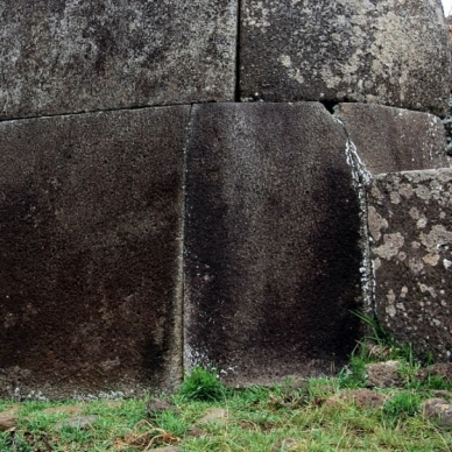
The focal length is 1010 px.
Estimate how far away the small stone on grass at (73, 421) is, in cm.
363.5
